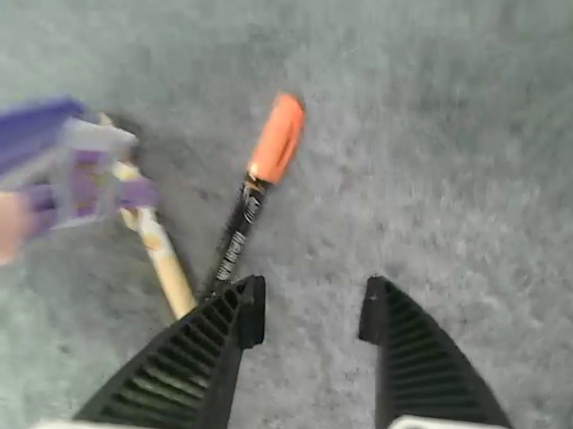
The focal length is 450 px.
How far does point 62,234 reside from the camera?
0.814 ft

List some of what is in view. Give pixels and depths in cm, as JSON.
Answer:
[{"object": "pen", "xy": [250, 212], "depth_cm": 22.5}]

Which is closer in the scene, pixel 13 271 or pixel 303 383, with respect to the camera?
pixel 303 383

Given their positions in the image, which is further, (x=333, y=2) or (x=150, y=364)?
(x=333, y=2)

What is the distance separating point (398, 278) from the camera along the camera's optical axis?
0.21m

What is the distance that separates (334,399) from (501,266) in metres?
0.10

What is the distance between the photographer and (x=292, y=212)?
0.22m

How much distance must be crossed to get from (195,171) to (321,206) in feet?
0.22

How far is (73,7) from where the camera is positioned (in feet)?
0.82

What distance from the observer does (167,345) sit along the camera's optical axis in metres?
0.10

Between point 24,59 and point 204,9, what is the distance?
107 mm

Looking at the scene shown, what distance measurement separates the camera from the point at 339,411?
0.711 feet

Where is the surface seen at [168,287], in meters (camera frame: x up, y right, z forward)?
(-0.036, -0.058, 0.226)

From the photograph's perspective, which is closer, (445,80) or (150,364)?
(150,364)

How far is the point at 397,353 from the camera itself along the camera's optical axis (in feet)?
0.32

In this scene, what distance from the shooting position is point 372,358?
8.41 inches

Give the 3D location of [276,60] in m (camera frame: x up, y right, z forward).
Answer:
(0.077, -0.005, 0.226)

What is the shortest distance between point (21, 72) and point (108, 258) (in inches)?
4.54
